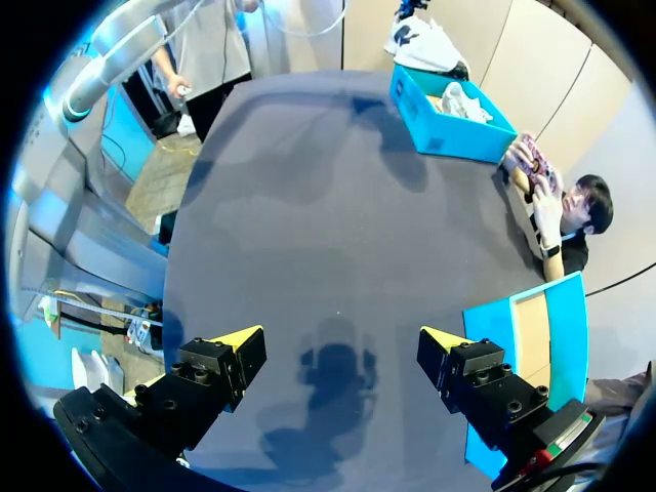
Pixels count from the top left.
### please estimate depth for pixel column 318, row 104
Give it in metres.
0.586

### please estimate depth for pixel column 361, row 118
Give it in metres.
0.558

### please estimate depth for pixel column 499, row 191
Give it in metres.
0.485

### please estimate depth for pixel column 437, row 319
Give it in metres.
0.367

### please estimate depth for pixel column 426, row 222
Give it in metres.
0.437

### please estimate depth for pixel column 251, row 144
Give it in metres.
0.514

